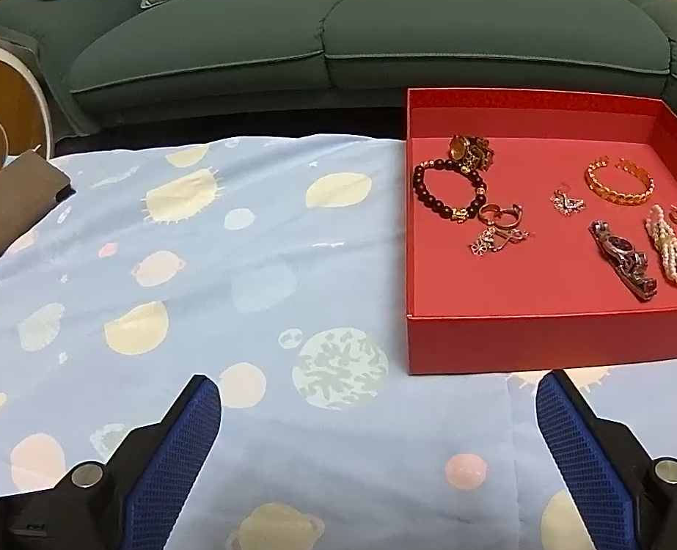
### Where in the image do you see the red tray, and how far from the camera (in inches)? If it isn't there, say "null".
[591, 347], 7.8 inches

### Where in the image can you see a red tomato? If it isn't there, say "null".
null

### Can you see a silver watch? (Y/N)
Y.

### How far away from the viewer does the green sofa at pixel [451, 40] sit? If it isn't there, say "null".
Around 29.1 inches.

### From this vantage point, how far off is point [377, 515]?
Around 7.2 inches.

### how far is point [303, 1] from point [265, 116] in real life
Around 12.6 inches.

